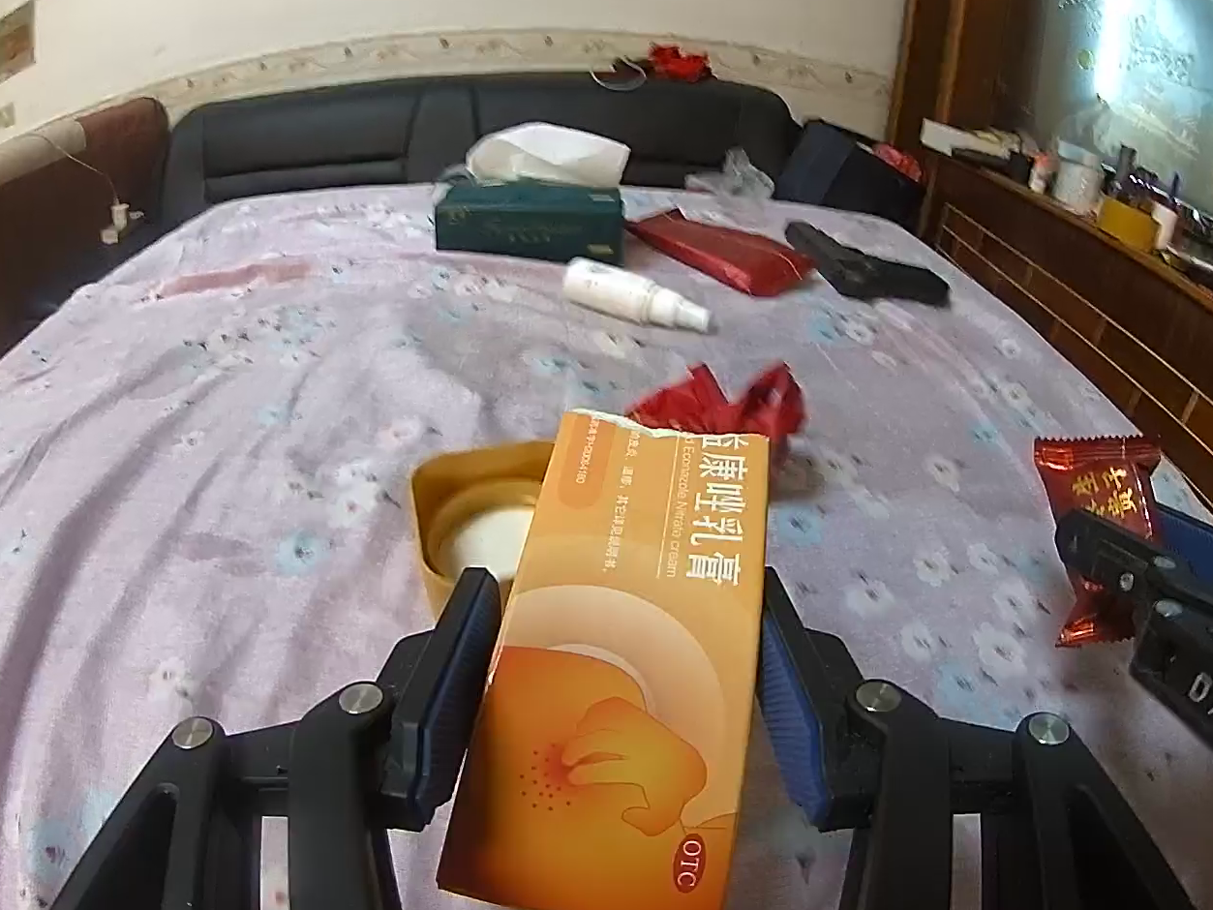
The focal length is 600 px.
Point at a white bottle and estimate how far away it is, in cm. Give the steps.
Pixel: (605, 288)
Opposite edges: (565, 275), (710, 323)
Size in the image = √((710 - 565)² + (323 - 275)²) = 153 px
Real size ≈ 9.9 cm
Depth = focal length × real size / size in the image = 600 × 9.9 / 153 = 38.8 cm
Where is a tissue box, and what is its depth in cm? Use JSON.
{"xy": [508, 219], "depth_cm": 42.0}
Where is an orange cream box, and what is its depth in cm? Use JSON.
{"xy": [600, 786], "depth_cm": 8.2}
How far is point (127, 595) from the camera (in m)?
0.162
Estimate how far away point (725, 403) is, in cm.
25.5
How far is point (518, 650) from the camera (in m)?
0.098
